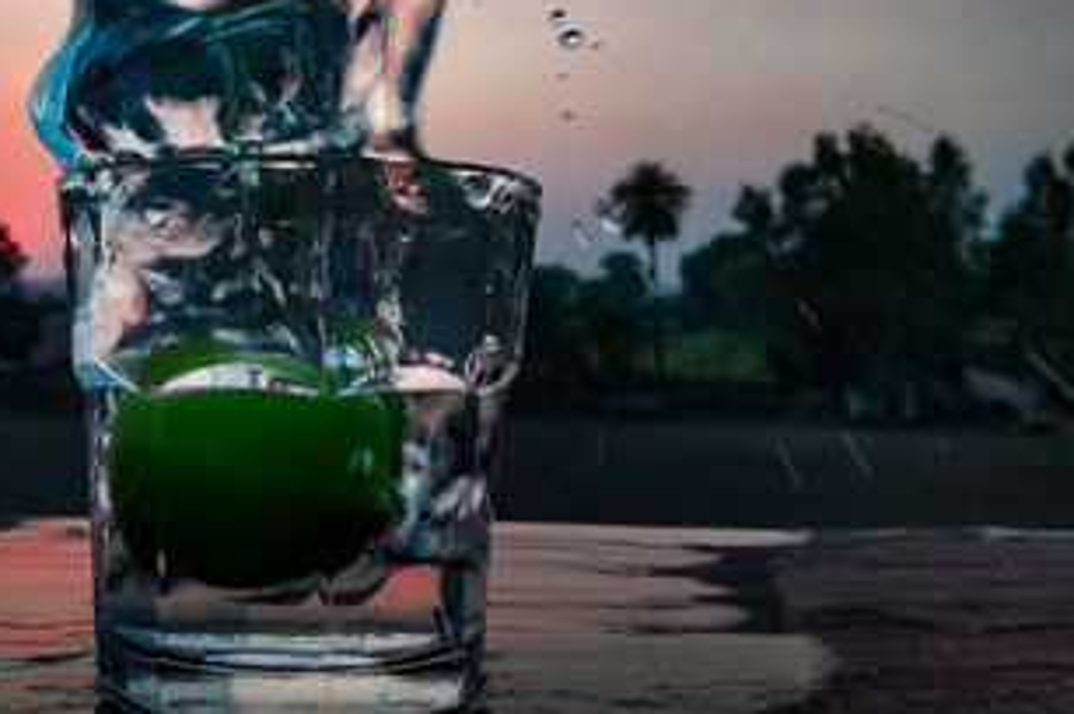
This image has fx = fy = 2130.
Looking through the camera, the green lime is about 36.2 centimetres away.
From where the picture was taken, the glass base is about 35.7 centimetres away.
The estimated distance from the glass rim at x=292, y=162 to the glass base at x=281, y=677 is 8.7 centimetres.
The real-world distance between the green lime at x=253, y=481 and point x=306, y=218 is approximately 4.7 centimetres.
